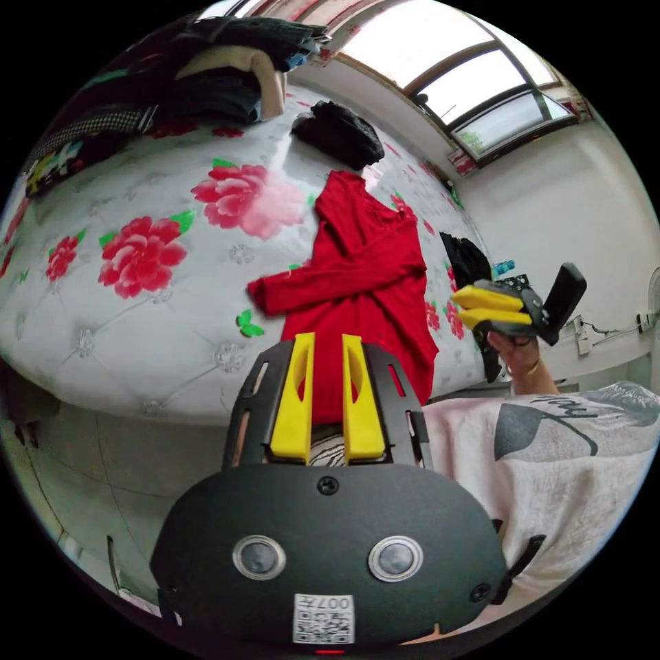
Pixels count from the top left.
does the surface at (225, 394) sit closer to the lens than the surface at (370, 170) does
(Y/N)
Y.

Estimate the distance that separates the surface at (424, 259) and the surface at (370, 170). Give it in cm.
48.9 cm.

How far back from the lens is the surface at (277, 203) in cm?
36.4 cm.

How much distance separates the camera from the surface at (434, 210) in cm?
102.6 cm.

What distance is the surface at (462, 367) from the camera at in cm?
65.5 cm.

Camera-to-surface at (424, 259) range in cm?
68.4 cm.

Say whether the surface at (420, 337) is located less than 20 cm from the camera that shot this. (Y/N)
N.

